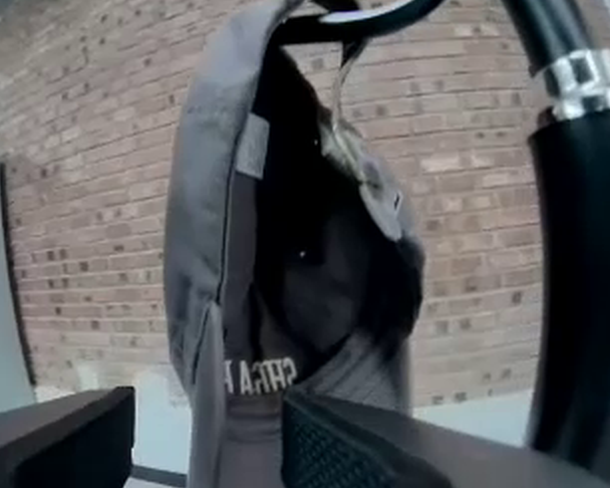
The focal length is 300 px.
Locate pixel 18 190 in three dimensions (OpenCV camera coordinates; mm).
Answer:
(-1171, -232, 867)

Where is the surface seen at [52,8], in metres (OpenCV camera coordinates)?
(-1.034, -1.093, 0.804)

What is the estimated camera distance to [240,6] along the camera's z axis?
0.84 m

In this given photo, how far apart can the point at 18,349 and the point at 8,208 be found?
0.64 m

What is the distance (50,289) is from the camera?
2.969 feet

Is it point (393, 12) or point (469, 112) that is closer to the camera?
point (393, 12)

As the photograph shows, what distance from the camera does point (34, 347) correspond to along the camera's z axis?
0.93 meters

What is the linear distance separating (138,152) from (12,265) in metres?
0.81

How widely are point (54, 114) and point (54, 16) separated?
510 millimetres

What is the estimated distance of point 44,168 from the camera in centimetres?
86.4

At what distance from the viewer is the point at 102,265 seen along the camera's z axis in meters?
0.90

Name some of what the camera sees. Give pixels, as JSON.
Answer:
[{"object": "cap", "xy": [284, 303]}]

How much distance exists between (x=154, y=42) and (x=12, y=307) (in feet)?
4.05

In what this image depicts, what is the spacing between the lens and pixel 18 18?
2.608ft

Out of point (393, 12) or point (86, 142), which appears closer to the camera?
point (393, 12)

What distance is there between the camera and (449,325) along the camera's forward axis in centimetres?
92.6

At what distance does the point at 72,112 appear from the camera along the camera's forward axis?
85.1 cm
